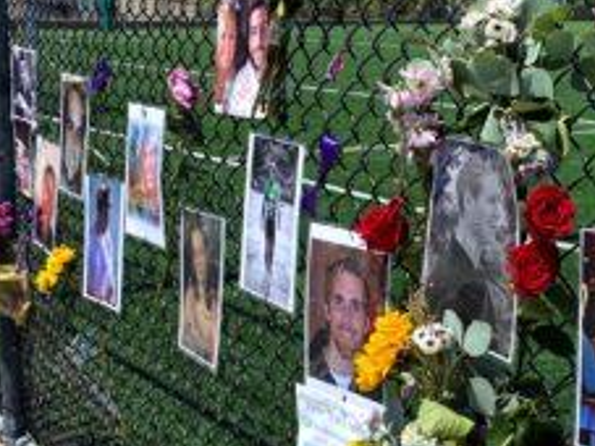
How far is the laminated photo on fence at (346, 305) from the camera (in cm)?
224.4
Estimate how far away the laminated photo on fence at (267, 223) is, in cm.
242.6
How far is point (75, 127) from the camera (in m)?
3.18
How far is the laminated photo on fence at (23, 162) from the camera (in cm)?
351.2
